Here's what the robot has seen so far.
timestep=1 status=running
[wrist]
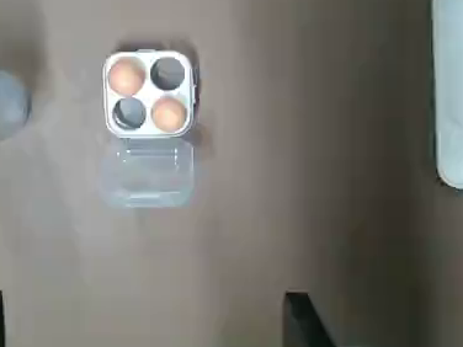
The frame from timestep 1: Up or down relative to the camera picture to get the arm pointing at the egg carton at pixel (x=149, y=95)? Up.
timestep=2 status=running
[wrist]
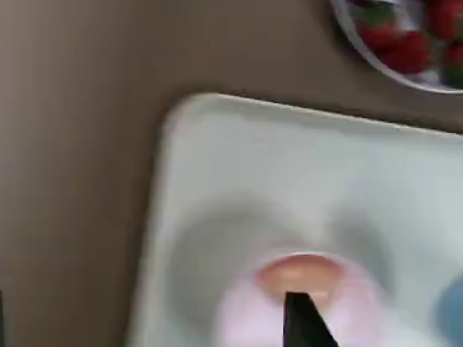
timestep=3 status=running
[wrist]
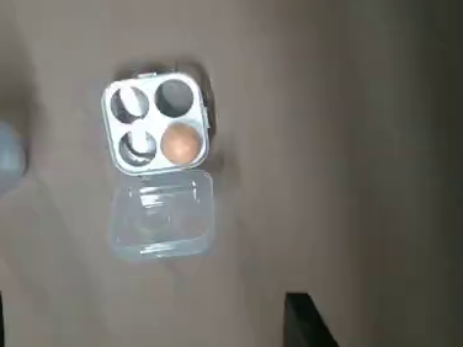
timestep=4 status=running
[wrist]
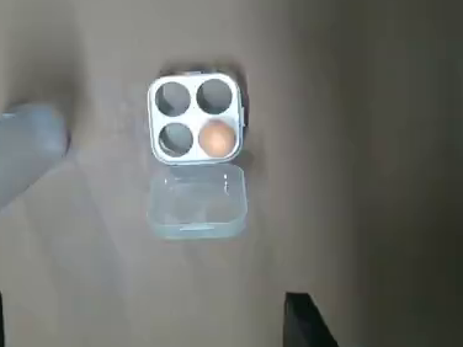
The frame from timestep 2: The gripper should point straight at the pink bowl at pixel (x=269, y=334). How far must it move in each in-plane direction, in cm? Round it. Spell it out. Right eight centimetres and down twelve centimetres.
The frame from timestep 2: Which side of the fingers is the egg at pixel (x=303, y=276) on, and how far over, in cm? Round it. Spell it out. Right ten centimetres.
